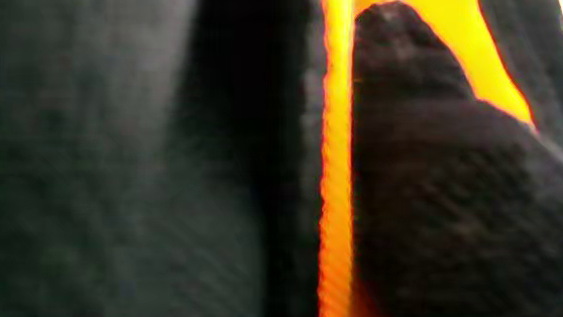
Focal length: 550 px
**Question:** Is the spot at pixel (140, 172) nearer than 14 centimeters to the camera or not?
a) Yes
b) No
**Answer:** a) Yes

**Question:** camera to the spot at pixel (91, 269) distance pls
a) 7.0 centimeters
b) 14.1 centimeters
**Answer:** a) 7.0 centimeters

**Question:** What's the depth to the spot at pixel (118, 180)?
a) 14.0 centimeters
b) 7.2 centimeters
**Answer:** b) 7.2 centimeters

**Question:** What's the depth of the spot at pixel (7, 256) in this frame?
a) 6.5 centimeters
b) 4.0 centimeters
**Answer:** a) 6.5 centimeters

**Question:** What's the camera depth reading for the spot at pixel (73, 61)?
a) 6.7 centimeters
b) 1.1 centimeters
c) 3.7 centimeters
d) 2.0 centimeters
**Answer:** a) 6.7 centimeters

